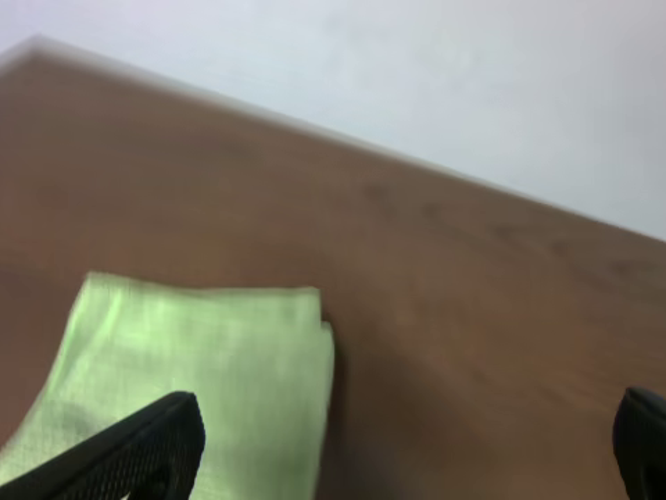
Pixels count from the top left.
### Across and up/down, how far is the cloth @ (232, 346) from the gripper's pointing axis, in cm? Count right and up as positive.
[-11.7, -12.6]

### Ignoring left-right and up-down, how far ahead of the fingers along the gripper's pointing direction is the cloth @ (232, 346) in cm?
18.2

